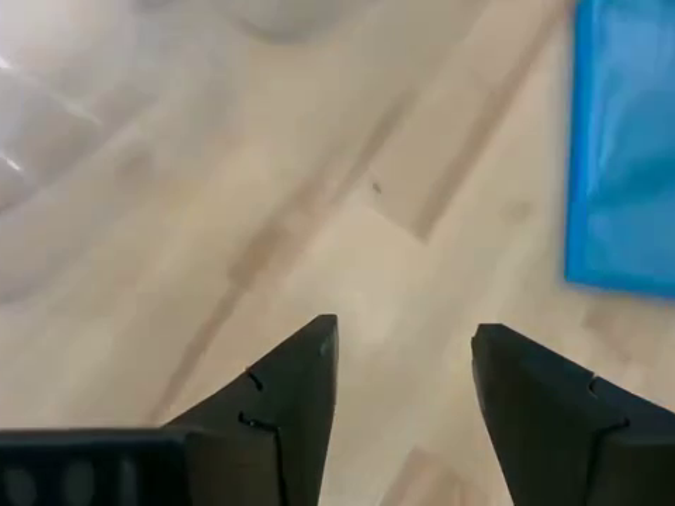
<question>What distance is the spot at pixel column 343, row 390 from the camera at?</question>
<answer>It's about 20.7 cm away.</answer>
<question>Can you see whether the spot at pixel column 506, row 44 or the spot at pixel column 603, row 392 is farther from the camera?</question>
<answer>The spot at pixel column 506, row 44 is deeper.</answer>
<question>dist the spot at pixel column 632, row 160 to the spot at pixel column 603, row 392?</question>
<answer>It's about 23.6 cm.</answer>
<question>quick check: the spot at pixel column 632, row 160 or the spot at pixel column 483, row 456 closer to cam?</question>
<answer>Pretty sure it's the spot at pixel column 483, row 456.</answer>
<question>From the viewpoint of this shot, is the spot at pixel column 566, row 293 under 42 cm away?</question>
<answer>Yes</answer>
<question>The spot at pixel column 506, row 44 is how far from the spot at pixel column 483, row 456?</question>
<answer>They're about 22.3 cm apart.</answer>
